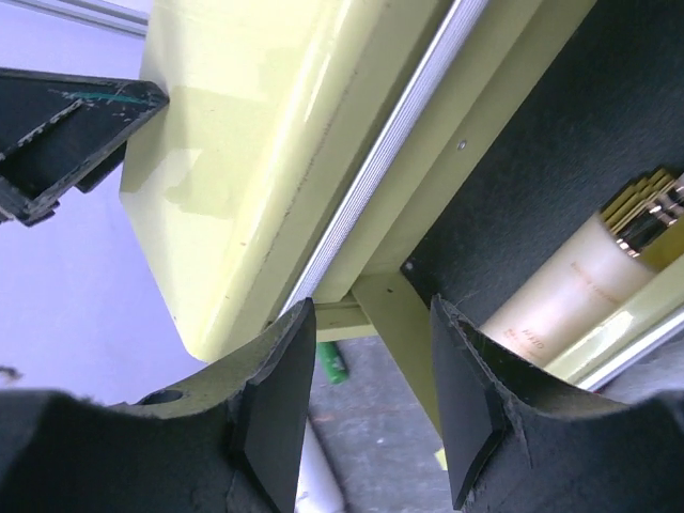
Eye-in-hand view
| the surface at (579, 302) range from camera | 0.197 m |
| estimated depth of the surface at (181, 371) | 0.757 m |
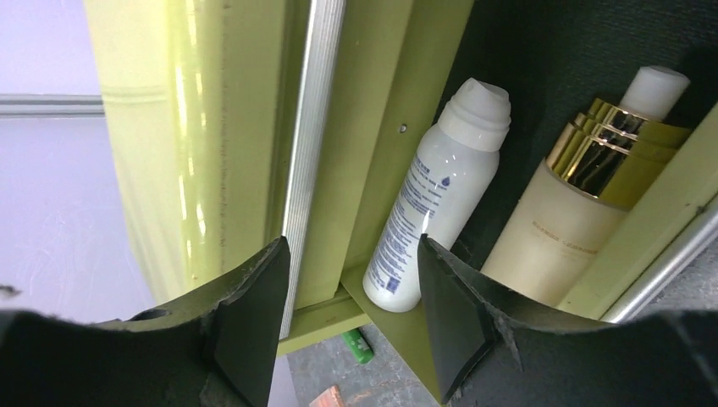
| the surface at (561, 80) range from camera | 0.175 m |
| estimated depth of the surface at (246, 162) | 0.138 m |
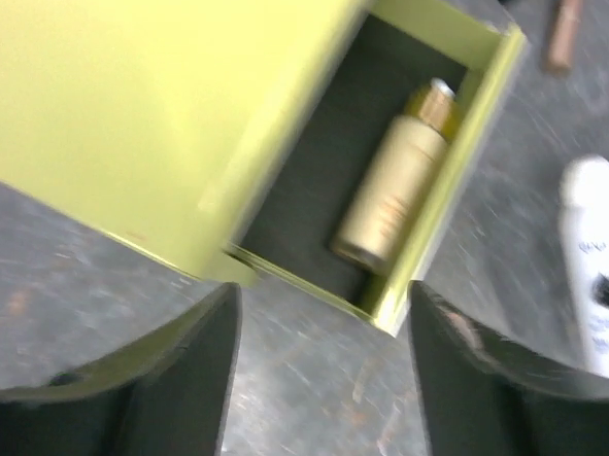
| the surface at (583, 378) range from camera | 0.069 m |
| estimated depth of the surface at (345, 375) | 0.348 m |
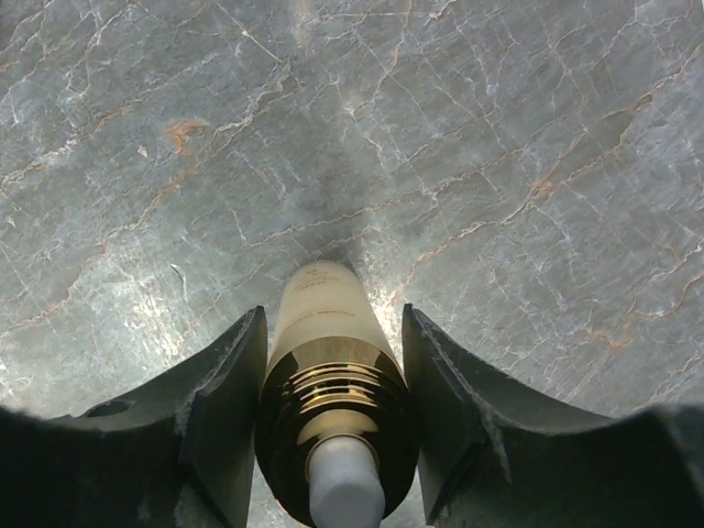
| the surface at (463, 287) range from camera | 0.253 m |
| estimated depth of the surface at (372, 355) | 0.113 m |
